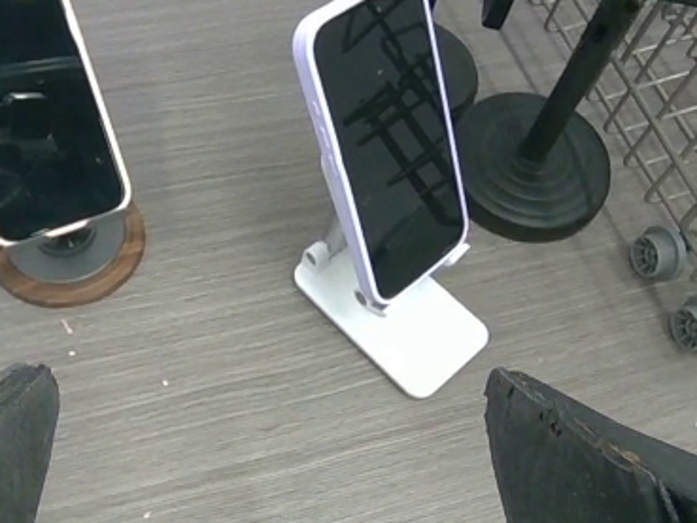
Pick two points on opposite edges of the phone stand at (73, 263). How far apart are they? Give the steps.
Real span ≈ 8.4 cm
Opposite edges: (1, 282), (144, 245)
Span in the image = √((144 − 1)² + (282 − 245)²) = 148 px
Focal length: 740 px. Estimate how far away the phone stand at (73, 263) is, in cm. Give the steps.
Distance = focal length × real span / span in the image = 740 × 8.4 / 148 = 42.0 cm
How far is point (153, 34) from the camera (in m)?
0.547
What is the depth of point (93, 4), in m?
0.558
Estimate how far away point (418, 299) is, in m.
0.440
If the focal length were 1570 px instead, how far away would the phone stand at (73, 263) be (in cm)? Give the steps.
Distance = focal length × real span / span in the image = 1570 × 8.4 / 148 = 89.1 cm
